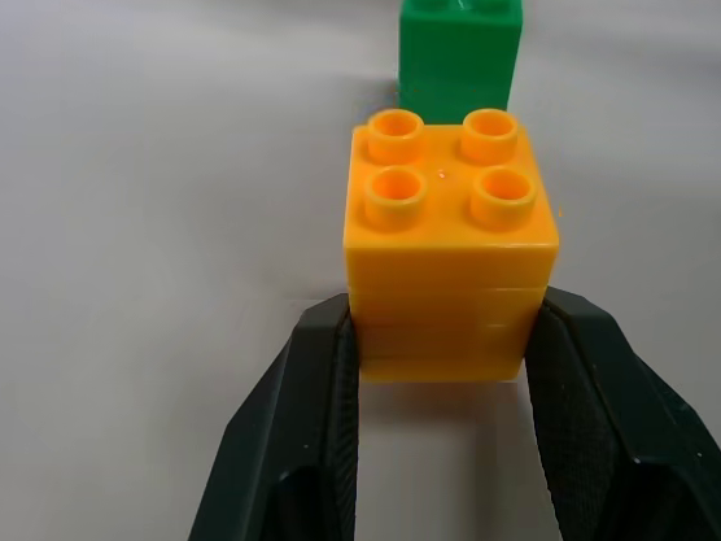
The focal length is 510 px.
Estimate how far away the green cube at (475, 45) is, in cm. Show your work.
Actual size ≈ 3.0 cm
Edges: (400, 45), (518, 45)
Apparent size = 518 − 400 = 118 px
Distance from the camera = focal length × actual size / apparent size = 510 × 3.0 / 118 = 13.0 cm
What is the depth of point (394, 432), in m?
0.096
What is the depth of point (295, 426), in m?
0.064
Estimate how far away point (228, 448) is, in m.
0.065
